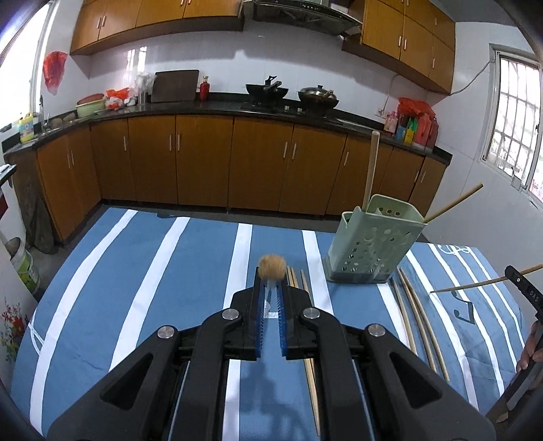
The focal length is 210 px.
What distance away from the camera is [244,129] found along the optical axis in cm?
123.9

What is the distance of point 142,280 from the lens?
0.271 m

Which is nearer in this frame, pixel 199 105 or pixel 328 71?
pixel 199 105

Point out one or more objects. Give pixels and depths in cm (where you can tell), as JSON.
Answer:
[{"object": "wooden handle", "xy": [370, 170]}, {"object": "leaning chopstick", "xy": [454, 202]}, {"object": "green perforated utensil holder", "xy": [370, 248], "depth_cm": 29.4}]

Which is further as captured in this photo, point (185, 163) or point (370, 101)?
point (370, 101)

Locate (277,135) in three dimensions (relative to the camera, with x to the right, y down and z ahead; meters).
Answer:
(0.046, -0.546, 1.281)

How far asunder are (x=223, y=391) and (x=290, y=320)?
38mm

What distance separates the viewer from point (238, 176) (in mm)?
1424

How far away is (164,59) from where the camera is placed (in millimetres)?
1281

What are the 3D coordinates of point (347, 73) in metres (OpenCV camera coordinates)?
(0.711, -1.362, 1.498)

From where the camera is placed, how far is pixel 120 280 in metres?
0.259

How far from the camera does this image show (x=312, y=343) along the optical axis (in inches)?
2.51

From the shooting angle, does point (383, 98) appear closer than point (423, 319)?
No

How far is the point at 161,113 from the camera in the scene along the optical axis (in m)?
1.102

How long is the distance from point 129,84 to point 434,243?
3369 millimetres

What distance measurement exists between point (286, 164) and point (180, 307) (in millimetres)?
1274

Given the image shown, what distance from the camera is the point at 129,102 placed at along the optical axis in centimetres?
135.5

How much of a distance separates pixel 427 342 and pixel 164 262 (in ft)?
1.522
